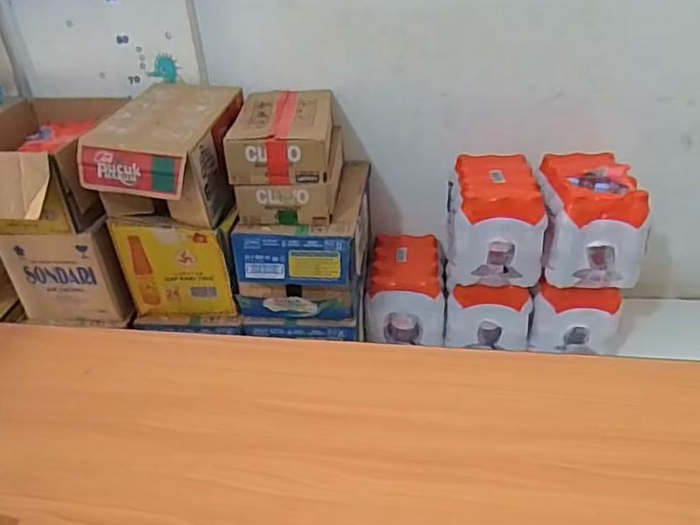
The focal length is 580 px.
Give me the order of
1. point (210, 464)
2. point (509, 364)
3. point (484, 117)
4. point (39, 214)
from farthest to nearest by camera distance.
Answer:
point (484, 117) → point (39, 214) → point (509, 364) → point (210, 464)

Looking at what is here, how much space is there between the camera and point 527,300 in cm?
145.5

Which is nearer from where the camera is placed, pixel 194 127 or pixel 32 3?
pixel 194 127

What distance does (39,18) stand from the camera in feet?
4.916

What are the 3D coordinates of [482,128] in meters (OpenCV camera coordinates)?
(0.357, -0.363, 1.573)

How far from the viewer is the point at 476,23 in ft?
4.838

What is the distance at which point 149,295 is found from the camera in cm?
137.5

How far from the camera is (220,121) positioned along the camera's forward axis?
1.313 m

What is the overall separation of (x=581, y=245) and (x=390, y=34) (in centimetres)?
72.5

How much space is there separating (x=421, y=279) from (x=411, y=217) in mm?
270

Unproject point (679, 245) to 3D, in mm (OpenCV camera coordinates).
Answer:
(922, -49, 1658)

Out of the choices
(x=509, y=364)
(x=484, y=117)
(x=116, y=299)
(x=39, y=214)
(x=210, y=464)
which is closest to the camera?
(x=210, y=464)

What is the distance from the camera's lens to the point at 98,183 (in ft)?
4.034

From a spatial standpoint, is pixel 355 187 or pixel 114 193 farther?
pixel 355 187

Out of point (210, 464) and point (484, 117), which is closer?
point (210, 464)

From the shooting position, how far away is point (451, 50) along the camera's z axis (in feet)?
4.950

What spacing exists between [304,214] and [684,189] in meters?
1.026

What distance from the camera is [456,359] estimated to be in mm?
500

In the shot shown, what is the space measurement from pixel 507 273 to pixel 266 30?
0.887m

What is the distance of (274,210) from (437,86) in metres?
0.606

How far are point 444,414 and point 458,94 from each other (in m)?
1.243

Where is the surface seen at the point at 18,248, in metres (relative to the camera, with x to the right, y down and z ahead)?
(-0.768, -0.032, 1.303)

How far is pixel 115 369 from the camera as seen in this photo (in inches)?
19.76
